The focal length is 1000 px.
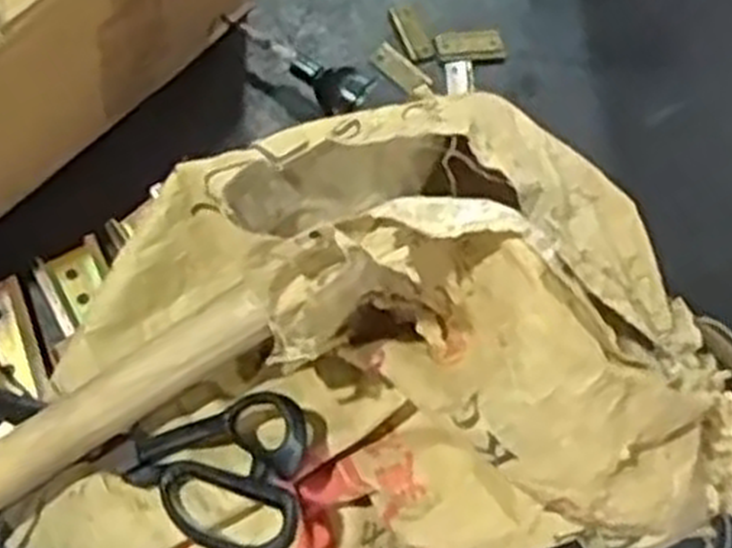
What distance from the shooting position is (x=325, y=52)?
74.8 centimetres

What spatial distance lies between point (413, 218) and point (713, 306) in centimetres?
37.0

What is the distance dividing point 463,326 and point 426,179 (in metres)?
0.072

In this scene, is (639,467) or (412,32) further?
(412,32)

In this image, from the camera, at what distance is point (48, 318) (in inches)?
25.81

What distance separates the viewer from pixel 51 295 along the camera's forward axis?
0.659 metres

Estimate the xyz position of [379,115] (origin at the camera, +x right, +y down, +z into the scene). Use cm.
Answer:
(0.7, -8.8, 54.5)

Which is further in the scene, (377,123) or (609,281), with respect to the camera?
(377,123)

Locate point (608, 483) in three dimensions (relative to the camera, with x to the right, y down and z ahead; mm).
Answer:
(97, 83, 429)

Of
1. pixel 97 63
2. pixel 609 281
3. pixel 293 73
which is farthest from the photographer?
pixel 293 73

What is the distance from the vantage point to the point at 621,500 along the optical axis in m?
0.434

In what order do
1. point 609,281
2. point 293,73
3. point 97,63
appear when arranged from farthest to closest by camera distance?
1. point 293,73
2. point 97,63
3. point 609,281

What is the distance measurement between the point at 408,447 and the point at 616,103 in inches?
14.40

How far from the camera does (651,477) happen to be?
441mm

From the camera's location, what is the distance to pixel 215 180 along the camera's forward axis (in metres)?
0.546

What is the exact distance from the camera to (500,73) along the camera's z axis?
762mm

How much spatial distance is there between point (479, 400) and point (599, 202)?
0.118 metres

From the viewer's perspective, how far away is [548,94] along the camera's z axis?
2.494 ft

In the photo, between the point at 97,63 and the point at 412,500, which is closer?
the point at 412,500

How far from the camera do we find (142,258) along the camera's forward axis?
1.881 ft

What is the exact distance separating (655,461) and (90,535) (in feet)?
0.970

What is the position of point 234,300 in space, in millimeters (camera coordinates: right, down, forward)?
(-67, 13, 506)

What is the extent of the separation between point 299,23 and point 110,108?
0.171 meters
